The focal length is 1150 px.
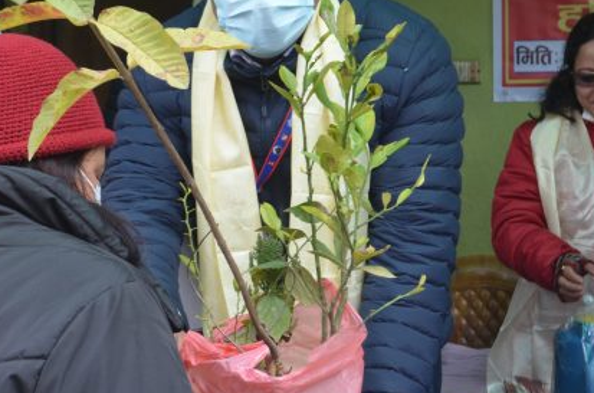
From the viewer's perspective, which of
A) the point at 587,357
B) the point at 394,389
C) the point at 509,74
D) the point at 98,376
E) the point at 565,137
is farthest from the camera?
the point at 509,74

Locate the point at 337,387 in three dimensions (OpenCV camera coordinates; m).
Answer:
(0.05, 0.22, 1.36)

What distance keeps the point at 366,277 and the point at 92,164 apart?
74 cm

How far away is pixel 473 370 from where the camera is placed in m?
3.52

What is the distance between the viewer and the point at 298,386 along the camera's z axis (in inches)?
51.2

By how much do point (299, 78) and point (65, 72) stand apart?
0.77 meters

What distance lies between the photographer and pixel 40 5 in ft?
3.38

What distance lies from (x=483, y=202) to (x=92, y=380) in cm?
349

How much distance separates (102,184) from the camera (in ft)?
6.54

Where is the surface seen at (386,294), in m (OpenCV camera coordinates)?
(0.14, 0.15, 1.83)

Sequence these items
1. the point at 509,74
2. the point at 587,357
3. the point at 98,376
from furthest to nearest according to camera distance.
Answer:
the point at 509,74 > the point at 587,357 > the point at 98,376

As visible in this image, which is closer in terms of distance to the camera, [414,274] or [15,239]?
[15,239]

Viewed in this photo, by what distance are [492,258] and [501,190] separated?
0.91 m

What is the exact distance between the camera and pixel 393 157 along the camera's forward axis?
188 cm

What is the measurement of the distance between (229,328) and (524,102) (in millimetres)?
2989

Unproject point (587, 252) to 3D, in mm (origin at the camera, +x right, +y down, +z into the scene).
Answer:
(806, 155, 3203)

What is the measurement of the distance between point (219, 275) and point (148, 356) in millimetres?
903

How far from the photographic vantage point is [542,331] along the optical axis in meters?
3.28

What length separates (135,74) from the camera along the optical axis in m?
2.15

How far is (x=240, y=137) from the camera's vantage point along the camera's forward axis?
200 cm

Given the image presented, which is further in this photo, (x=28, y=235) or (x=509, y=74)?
(x=509, y=74)

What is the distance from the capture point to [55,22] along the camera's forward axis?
474 centimetres

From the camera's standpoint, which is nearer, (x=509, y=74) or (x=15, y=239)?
(x=15, y=239)
